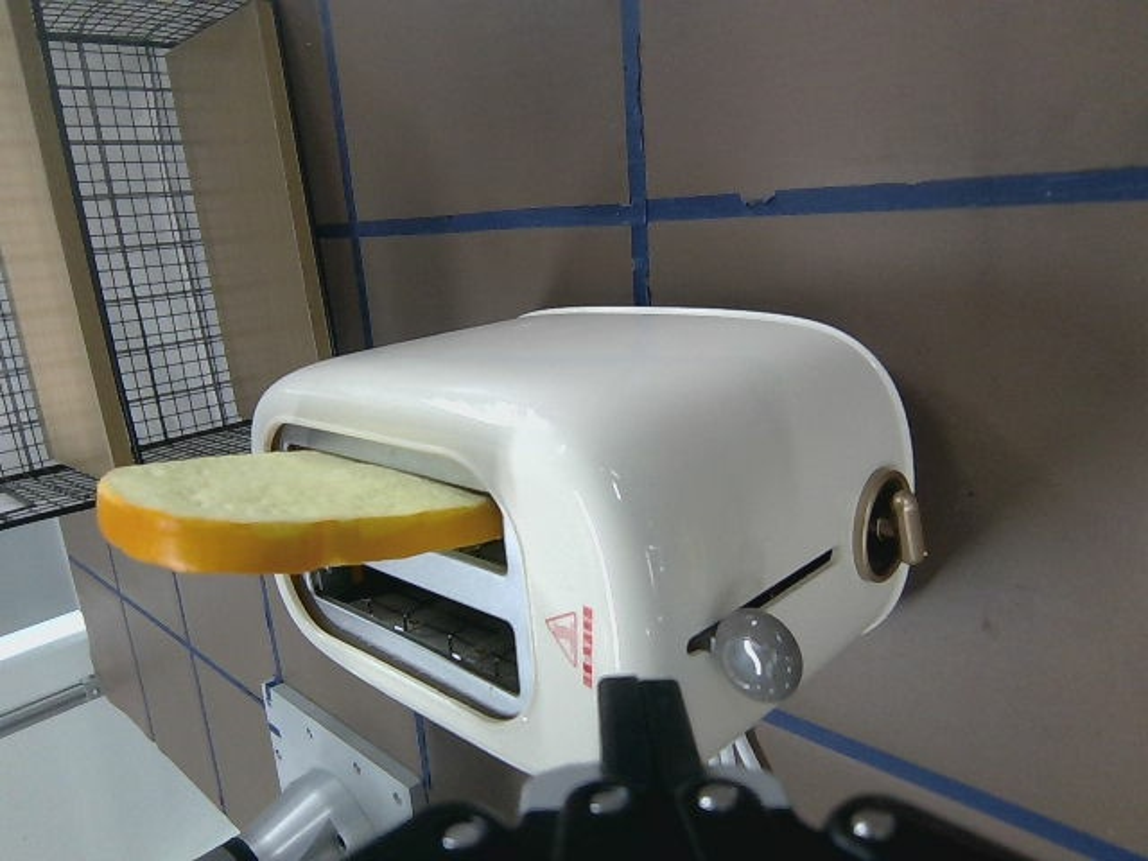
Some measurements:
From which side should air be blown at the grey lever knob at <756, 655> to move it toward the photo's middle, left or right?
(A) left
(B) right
(B)
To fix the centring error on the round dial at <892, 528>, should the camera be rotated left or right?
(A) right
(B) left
(A)
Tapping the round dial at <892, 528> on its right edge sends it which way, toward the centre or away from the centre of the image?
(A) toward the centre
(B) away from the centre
(A)
